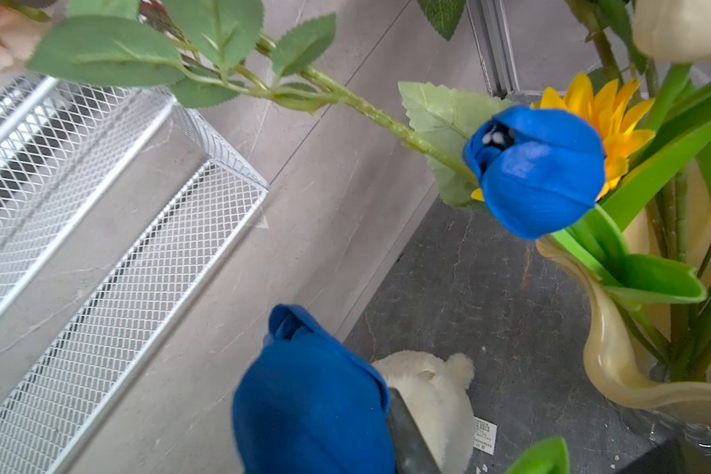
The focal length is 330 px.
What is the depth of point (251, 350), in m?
0.433
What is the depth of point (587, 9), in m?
0.147
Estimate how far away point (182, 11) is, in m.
0.104
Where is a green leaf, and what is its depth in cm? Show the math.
Position in the image: (94, 49)
Endpoints: (37, 49), (178, 54)
Size in pixels = √((178 − 37)² + (54 − 49)²) = 141 px
True size ≈ 4.7 cm
Depth = focal length × true size ÷ size in pixels = 330 × 4.7 ÷ 141 = 11.0 cm
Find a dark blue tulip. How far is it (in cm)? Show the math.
Position in the image: (534, 155)
Endpoints: (511, 107), (570, 225)
Size in pixels = √((570 − 511)² + (225 − 107)²) = 132 px
True size ≈ 3.8 cm
Depth = focal length × true size ÷ size in pixels = 330 × 3.8 ÷ 132 = 9.5 cm
